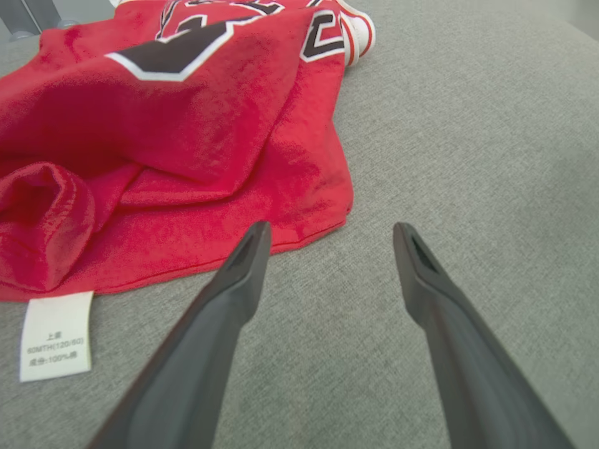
Which horizontal direction does the white care label take toward the fabric seen at <506, 153> in this image, right or left? -> right
In terms of the image's left and right, which way does the garment seen at <110, 163> go to reach the fabric seen at <506, 153>? -> right
With the fabric seen at <506, 153> as the destination, does the white care label travel closer to the camera or farther from the camera? -> farther
